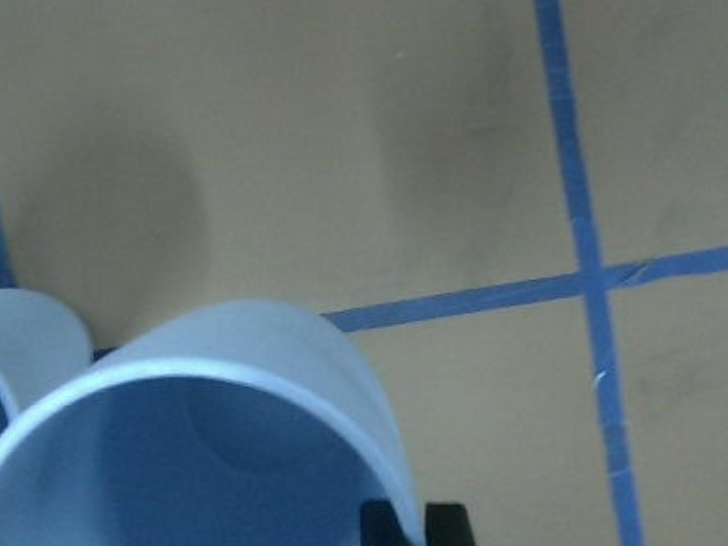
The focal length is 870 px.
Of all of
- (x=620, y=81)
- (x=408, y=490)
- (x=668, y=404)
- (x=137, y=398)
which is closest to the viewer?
(x=408, y=490)

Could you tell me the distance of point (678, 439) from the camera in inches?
14.48

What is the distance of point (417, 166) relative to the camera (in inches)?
13.80

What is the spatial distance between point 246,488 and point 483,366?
0.150 meters

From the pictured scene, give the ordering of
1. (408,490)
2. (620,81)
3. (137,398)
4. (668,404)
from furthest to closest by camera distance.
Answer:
1. (668,404)
2. (620,81)
3. (137,398)
4. (408,490)

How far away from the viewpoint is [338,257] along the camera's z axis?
14.09 inches

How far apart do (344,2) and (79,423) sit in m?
0.214

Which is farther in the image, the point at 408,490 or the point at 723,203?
the point at 723,203

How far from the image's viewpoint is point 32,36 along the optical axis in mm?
345

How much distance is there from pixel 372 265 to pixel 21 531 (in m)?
0.213

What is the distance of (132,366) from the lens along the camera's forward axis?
0.142 meters

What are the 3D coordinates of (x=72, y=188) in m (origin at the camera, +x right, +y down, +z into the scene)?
(-0.120, -0.035, 0.355)

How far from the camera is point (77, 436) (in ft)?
0.611

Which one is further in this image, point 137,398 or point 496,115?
point 496,115

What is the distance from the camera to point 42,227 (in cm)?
35.9

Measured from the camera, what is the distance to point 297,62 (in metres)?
0.344

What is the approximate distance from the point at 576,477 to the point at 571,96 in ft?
0.520

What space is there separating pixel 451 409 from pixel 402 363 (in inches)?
1.13

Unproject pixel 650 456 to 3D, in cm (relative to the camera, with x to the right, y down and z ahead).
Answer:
(12.0, 7.7, 37.0)

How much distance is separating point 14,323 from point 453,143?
0.588ft

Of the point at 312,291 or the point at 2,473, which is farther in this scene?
the point at 312,291

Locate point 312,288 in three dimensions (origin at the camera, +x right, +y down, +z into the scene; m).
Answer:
(-0.021, 0.006, 0.360)

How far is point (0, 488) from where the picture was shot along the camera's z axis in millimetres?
151
